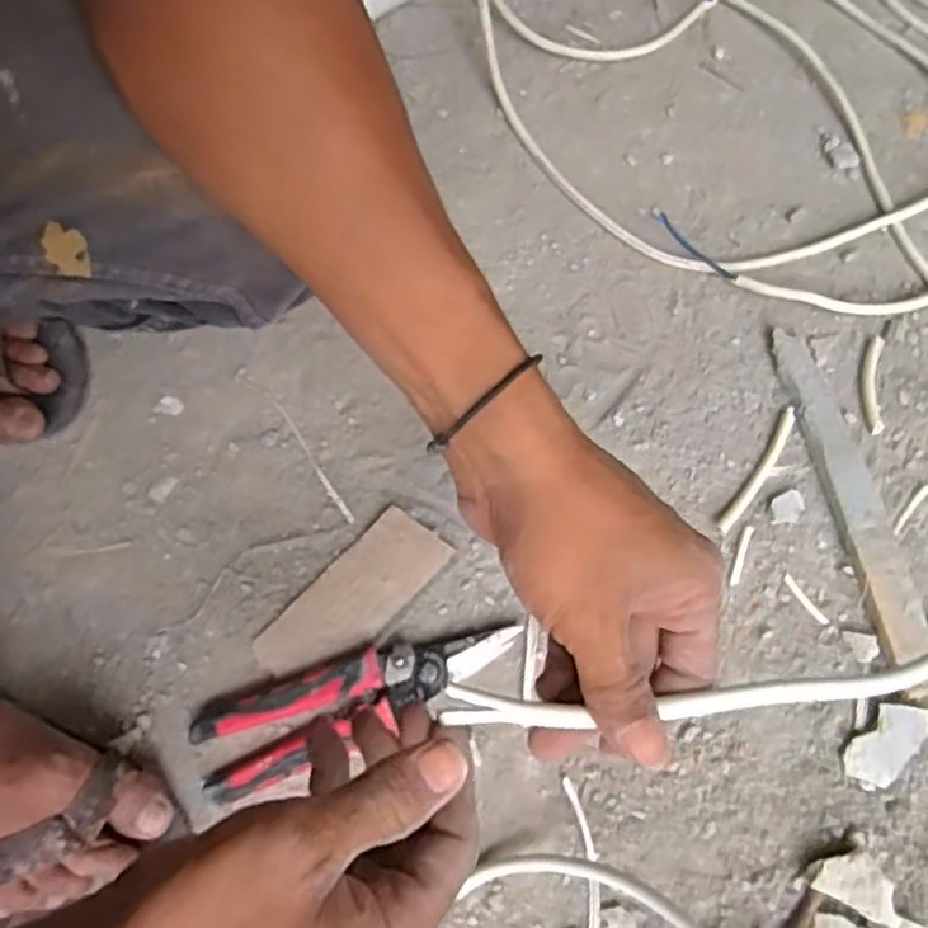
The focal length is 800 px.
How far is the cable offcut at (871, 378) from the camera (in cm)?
60.9
